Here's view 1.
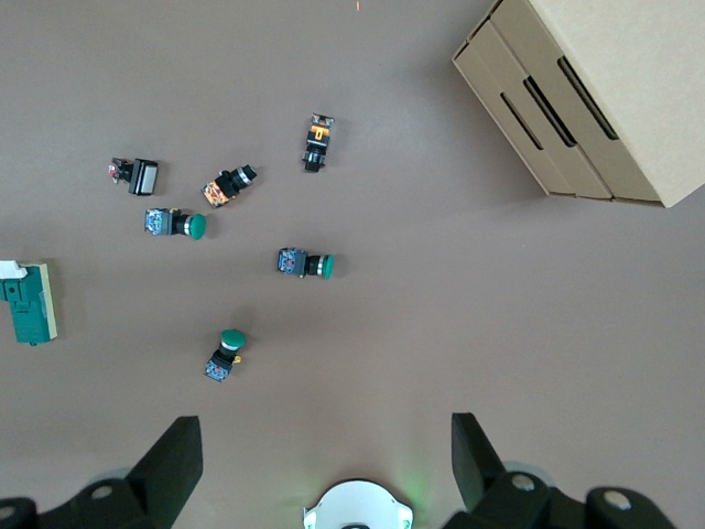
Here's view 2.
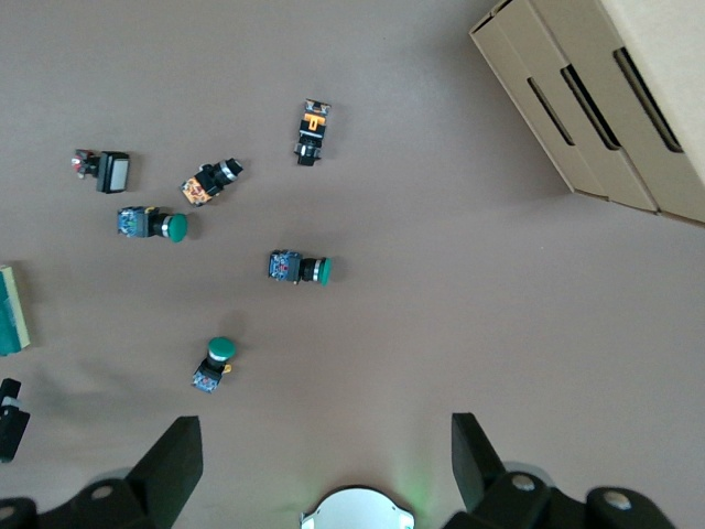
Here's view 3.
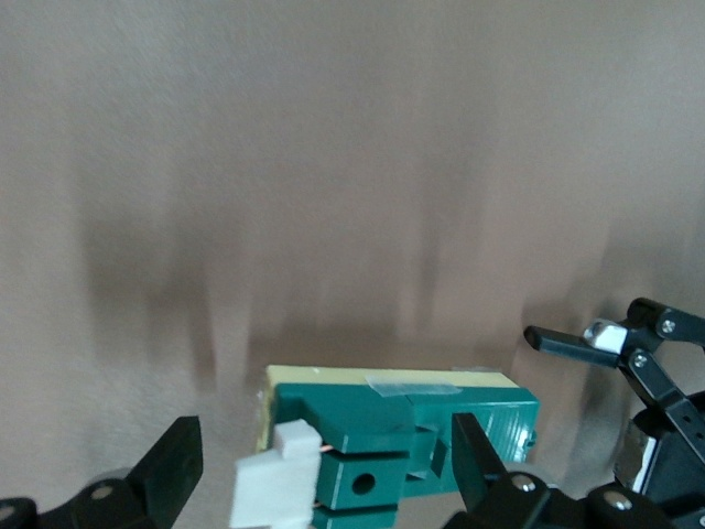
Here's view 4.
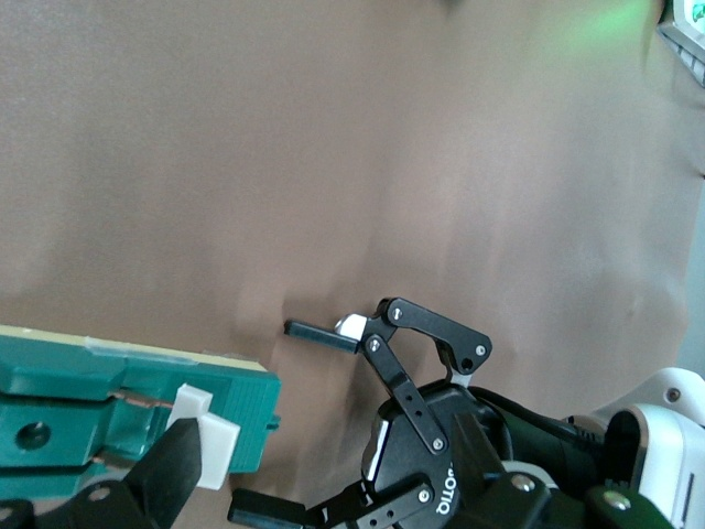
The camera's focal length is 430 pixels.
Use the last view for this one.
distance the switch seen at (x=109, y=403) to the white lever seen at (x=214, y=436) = 0.04 m
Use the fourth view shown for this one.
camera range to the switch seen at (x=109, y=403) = 0.15 m
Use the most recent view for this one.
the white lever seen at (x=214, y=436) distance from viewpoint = 0.15 m
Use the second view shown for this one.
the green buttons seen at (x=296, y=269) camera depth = 0.56 m
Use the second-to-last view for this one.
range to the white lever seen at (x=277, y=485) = 0.13 m
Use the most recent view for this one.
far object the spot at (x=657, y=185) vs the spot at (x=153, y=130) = The spot at (x=657, y=185)
